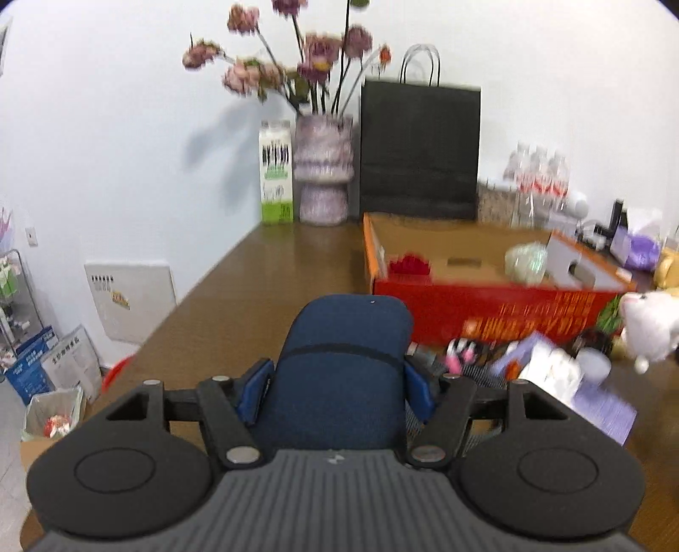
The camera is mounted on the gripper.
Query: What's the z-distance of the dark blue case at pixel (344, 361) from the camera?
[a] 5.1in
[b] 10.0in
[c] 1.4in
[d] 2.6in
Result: [a]
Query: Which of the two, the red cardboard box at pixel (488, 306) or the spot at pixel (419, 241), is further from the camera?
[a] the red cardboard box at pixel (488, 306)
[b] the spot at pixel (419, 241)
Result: [b]
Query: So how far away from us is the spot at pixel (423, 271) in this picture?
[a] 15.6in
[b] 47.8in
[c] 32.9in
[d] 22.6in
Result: [a]
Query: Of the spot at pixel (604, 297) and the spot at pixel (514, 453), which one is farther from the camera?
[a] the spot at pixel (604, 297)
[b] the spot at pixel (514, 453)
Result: [a]
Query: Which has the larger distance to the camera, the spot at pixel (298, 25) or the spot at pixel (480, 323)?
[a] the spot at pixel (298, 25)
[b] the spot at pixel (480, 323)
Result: [a]
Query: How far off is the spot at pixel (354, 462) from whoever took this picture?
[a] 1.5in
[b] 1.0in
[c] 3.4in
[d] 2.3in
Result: [d]
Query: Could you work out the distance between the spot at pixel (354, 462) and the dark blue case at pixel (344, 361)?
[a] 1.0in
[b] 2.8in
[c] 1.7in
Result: [b]
